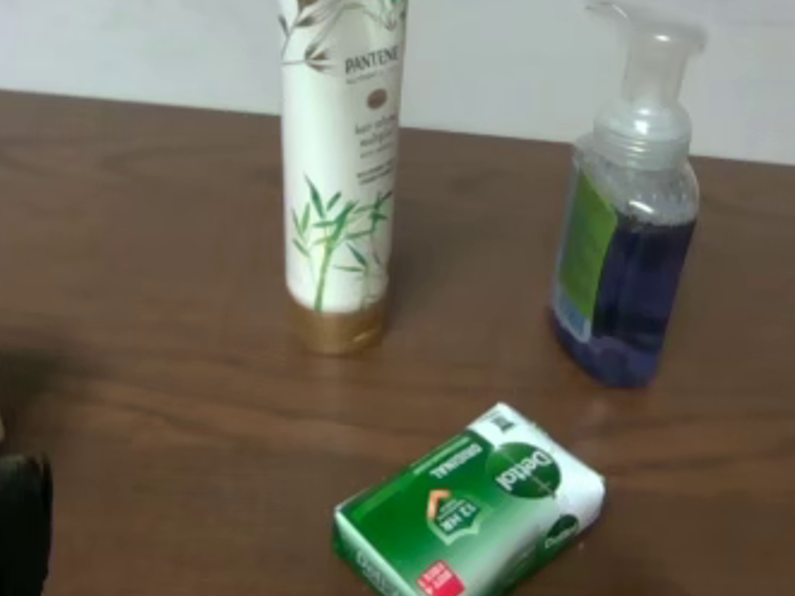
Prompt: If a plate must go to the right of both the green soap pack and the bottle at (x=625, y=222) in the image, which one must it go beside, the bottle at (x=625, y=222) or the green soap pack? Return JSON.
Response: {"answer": "the bottle"}

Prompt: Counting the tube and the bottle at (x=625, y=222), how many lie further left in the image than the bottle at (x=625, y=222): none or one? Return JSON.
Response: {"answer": "one"}

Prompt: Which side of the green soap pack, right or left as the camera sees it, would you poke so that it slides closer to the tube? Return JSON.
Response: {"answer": "right"}

